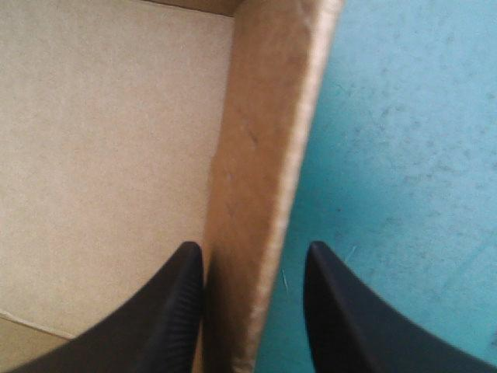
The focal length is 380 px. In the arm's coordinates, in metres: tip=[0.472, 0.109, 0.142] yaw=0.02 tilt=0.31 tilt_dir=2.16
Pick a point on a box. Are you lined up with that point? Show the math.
Box: at (156, 120)
Spot straight below the gripper: (271, 225)
Gap right in the image ≈ -0.055 m
Gap up in the image ≈ 0.047 m
Image right, in the arm's axes = (cos(yaw), sin(yaw)) = (cos(0.02), sin(0.02)) = (1.000, 0.020)
Image up, in the arm's axes = (-sin(yaw), cos(yaw)) = (-0.020, 1.000)
Move = gap right · image right + gap up · image up = -0.055 · (1.000, 0.020) + 0.047 · (-0.020, 1.000) = (-0.056, 0.046) m
Goal = tip + move = (0.472, 0.109) + (-0.056, 0.046) = (0.416, 0.155) m
Length of the move = √((-0.056)² + 0.046²) = 0.072 m
Lined up (within 0.02 m)? 0.072 ≥ 0.02, so no
